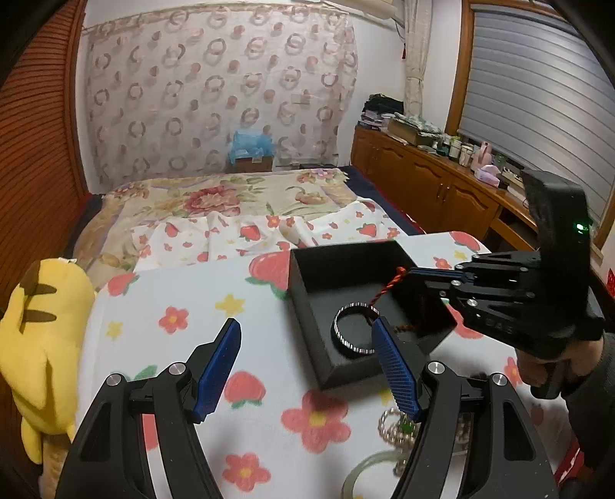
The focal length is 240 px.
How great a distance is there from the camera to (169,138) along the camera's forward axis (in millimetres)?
1459

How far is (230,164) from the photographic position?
179.7cm

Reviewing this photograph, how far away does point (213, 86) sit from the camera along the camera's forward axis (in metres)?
1.347

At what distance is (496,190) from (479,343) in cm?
130.0

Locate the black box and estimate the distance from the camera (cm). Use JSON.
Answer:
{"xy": [327, 269], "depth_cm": 25.8}

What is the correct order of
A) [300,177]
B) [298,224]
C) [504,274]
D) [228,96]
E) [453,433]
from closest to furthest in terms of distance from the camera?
[453,433] < [504,274] < [298,224] < [300,177] < [228,96]

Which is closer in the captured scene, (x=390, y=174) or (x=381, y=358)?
(x=381, y=358)

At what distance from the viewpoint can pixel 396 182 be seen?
67.19 inches

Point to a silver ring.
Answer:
(352, 326)

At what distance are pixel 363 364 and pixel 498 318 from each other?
101mm

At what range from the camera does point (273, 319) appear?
0.774ft

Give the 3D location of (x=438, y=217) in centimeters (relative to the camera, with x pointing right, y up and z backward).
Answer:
(87.8, 29.5, -138.8)

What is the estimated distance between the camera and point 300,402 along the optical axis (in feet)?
0.571

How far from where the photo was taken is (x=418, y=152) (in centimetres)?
140.5

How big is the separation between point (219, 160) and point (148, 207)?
1.085 meters

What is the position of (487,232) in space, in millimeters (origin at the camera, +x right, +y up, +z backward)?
(1044, 166, -1068)

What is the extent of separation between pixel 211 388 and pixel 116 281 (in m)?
0.272

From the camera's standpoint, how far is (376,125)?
1805 mm

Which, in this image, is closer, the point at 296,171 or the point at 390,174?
the point at 296,171
